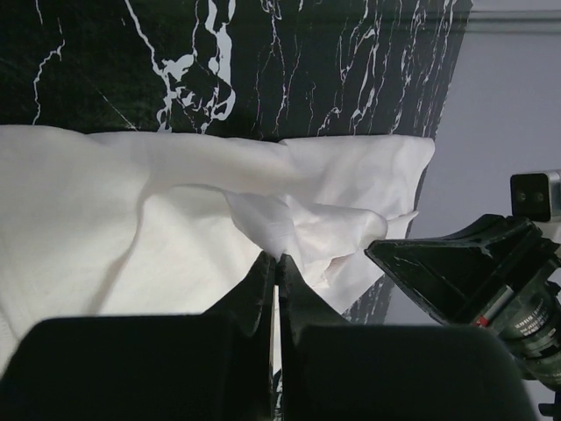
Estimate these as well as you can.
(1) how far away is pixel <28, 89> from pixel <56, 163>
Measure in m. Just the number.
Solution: 0.029
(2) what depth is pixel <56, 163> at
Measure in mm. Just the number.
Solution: 126
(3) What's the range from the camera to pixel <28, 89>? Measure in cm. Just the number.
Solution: 12.4
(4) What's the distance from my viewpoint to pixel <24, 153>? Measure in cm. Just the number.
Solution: 11.5
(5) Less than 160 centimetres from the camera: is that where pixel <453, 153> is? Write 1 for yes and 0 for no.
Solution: 1
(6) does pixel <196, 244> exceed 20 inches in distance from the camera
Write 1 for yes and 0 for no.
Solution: 0
